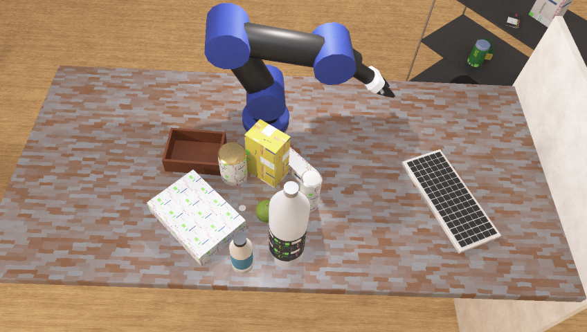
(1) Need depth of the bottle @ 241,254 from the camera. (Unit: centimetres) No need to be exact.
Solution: 106cm
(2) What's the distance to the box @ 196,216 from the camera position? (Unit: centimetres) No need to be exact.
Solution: 117cm
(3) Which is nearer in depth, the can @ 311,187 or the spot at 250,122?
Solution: the can @ 311,187
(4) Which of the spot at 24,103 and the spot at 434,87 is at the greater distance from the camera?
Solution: the spot at 24,103
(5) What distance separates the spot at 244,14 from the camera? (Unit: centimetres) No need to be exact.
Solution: 114cm
